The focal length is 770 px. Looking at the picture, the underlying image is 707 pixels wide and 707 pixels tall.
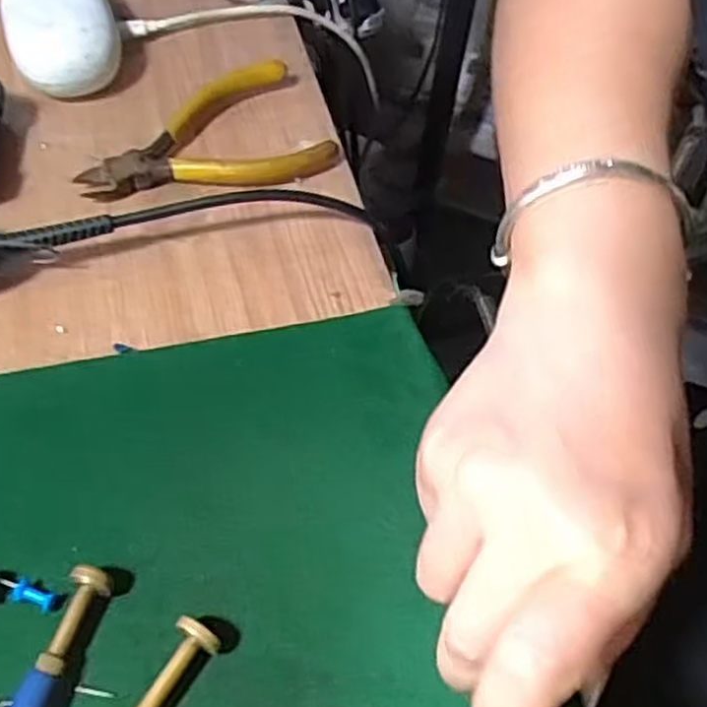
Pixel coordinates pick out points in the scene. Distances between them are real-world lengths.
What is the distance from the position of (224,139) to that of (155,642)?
252mm

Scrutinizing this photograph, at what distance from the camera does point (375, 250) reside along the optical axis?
1.157 ft

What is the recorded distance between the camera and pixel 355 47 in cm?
49.5

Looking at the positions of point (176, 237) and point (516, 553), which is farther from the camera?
point (176, 237)

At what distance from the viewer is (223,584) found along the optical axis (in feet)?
0.844

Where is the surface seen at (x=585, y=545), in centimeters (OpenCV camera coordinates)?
(5.5, 4.5, 18.3)

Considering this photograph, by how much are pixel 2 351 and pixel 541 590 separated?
23.5cm

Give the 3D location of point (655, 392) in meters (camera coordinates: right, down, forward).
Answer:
(0.077, 0.010, 0.203)

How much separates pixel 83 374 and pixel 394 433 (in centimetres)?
12.6

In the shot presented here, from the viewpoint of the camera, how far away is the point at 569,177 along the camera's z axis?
23.6cm

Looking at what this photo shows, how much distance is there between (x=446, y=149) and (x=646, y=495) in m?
1.314

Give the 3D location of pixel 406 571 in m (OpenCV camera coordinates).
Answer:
(0.018, 0.075, 0.262)

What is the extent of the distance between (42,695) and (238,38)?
36.6 cm

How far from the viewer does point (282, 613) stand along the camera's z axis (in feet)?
0.828

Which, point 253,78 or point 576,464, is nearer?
point 576,464

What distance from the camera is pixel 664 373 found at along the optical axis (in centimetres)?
20.8

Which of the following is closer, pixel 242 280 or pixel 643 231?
pixel 643 231

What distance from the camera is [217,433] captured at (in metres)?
0.292

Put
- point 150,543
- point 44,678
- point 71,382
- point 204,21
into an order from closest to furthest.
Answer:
1. point 44,678
2. point 150,543
3. point 71,382
4. point 204,21

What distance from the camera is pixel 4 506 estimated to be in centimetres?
26.8

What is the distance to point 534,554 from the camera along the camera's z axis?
18.9 centimetres

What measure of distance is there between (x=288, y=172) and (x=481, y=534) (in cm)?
22.8

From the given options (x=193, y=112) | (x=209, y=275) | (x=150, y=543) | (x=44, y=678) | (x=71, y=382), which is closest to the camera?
(x=44, y=678)
